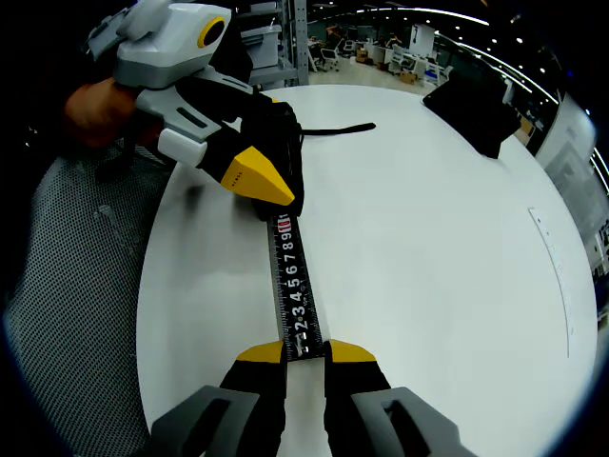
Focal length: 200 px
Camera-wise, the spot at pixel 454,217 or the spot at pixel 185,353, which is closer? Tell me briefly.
The closer one is the spot at pixel 185,353.
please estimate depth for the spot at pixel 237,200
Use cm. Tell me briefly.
The depth is 19.3 centimetres.
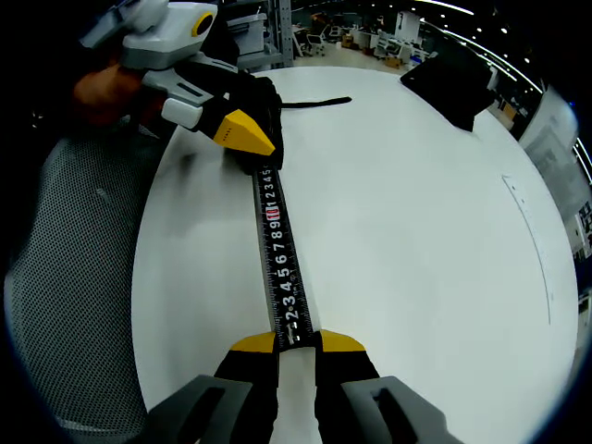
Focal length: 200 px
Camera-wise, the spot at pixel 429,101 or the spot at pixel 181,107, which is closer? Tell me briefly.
The closer one is the spot at pixel 181,107.
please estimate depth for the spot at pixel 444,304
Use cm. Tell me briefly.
The depth is 12.6 centimetres.
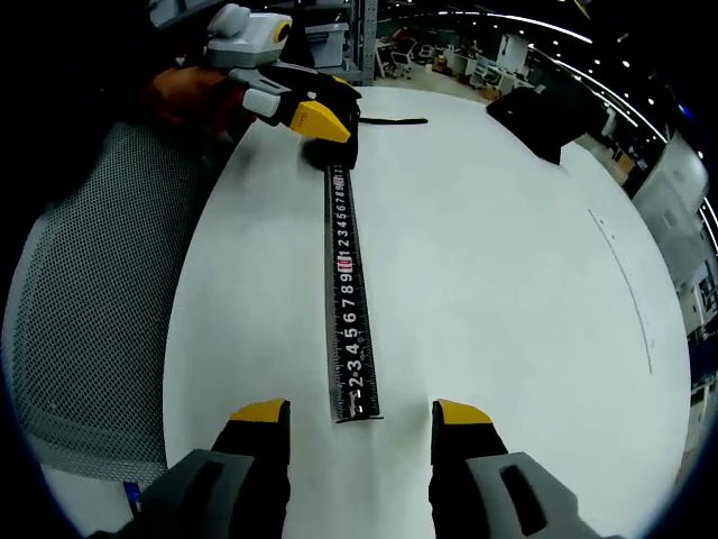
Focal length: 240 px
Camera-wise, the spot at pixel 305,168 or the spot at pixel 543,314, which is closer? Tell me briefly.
The closer one is the spot at pixel 543,314.
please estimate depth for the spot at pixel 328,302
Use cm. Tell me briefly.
The depth is 16.1 centimetres.
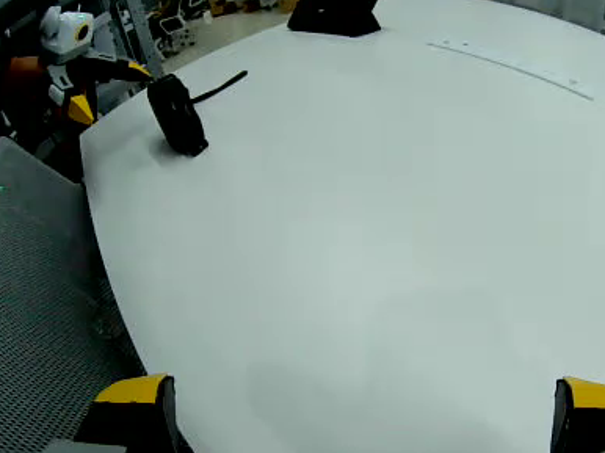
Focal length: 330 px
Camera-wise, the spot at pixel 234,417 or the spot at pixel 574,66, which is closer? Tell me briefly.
The closer one is the spot at pixel 234,417.
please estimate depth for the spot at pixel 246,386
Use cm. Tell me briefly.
The depth is 18.7 centimetres.
